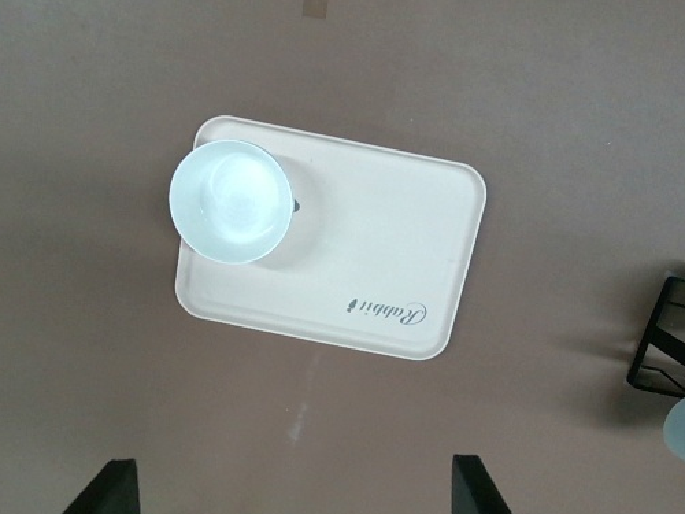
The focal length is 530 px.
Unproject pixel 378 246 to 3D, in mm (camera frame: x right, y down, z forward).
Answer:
(38, -12, 571)

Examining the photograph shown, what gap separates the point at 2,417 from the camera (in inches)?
24.52

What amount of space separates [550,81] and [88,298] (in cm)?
54.3

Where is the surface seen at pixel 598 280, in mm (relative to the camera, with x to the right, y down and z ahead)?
(277, 25, 579)

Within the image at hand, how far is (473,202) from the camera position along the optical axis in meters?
0.56

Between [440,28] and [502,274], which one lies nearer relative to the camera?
[440,28]

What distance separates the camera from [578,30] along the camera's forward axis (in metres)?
0.52

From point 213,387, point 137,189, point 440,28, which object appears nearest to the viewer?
point 440,28

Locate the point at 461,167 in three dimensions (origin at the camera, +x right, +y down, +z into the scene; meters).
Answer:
(0.122, -0.092, 0.552)

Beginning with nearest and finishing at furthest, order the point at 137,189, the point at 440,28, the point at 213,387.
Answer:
the point at 440,28
the point at 137,189
the point at 213,387

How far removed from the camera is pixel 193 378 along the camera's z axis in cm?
60.9

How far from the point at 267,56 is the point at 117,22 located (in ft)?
0.51

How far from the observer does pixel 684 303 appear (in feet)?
1.90

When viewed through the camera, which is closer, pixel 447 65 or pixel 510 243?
pixel 447 65

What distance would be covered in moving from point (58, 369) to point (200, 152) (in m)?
0.32

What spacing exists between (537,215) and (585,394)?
0.22 m

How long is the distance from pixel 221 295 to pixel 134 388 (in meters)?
0.16

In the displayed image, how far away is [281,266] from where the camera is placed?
577mm

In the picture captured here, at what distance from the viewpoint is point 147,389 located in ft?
2.01

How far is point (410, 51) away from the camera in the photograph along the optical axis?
1.737 feet

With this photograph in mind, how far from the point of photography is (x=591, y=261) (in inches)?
22.61

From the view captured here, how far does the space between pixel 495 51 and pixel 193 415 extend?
20.36 inches

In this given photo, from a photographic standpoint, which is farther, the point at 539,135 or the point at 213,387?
the point at 213,387
